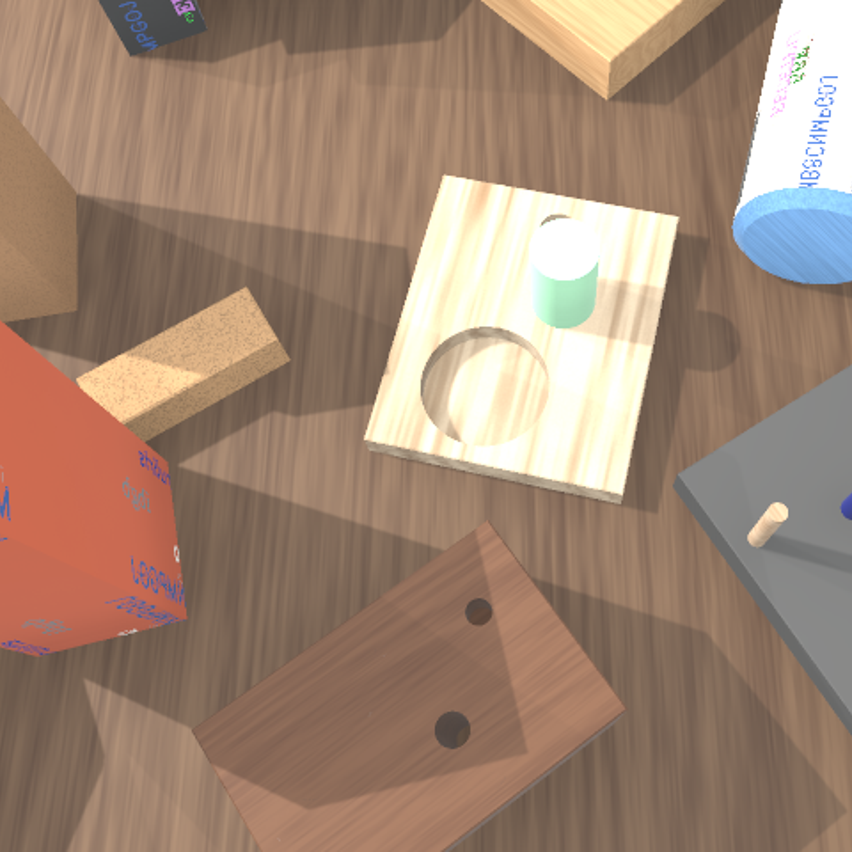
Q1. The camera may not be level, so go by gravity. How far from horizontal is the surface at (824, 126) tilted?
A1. roughly 15°

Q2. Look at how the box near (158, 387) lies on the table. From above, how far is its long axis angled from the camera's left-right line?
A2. roughly 30°

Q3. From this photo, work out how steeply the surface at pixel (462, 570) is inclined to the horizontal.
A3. roughly 0°

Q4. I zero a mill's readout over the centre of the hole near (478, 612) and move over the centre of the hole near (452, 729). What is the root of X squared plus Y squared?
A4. roughly 0.030 m

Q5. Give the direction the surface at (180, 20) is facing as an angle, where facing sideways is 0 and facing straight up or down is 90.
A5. roughly 0°

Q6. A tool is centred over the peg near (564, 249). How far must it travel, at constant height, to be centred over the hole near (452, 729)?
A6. roughly 0.147 m

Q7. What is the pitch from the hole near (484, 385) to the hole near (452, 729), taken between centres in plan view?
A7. roughly 0.112 m

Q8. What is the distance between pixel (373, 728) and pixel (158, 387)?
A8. roughly 0.143 m

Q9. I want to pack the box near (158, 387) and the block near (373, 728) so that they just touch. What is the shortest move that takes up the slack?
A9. roughly 0.103 m

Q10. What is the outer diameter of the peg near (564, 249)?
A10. roughly 0.022 m

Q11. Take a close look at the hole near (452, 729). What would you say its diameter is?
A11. roughly 0.009 m

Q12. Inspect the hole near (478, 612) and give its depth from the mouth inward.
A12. roughly 0.014 m

